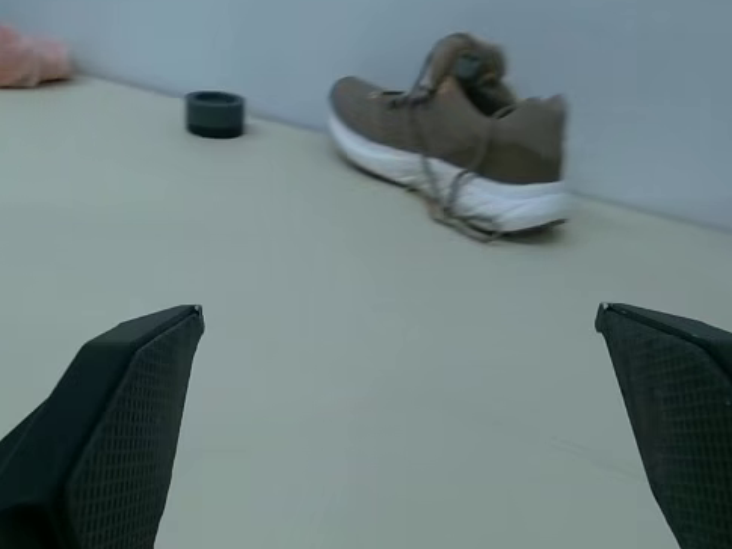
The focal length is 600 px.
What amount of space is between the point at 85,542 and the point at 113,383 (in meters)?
0.02

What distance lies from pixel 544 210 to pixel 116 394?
1.482 feet

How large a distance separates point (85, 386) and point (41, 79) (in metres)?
0.78

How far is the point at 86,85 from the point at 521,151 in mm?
554

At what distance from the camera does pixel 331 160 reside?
1.970ft

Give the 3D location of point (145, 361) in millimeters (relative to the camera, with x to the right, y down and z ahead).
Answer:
(-29, 11, 76)

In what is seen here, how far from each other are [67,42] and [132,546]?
0.84 m

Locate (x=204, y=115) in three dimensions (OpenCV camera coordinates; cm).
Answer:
(-16.7, -16.5, 60.5)

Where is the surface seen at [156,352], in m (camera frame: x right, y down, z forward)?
(-0.029, 0.011, 0.080)

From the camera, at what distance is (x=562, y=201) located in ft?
1.60

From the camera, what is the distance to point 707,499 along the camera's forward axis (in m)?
0.08

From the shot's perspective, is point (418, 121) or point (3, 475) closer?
point (3, 475)

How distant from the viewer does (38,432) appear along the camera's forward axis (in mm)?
62

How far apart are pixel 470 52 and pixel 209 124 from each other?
0.27 meters

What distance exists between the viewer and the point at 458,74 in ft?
1.70

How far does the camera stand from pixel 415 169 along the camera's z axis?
535 millimetres

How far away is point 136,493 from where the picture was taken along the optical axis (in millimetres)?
73

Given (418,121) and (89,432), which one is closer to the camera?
(89,432)

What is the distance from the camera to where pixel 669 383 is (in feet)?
0.28

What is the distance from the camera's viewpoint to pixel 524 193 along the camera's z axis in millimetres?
480
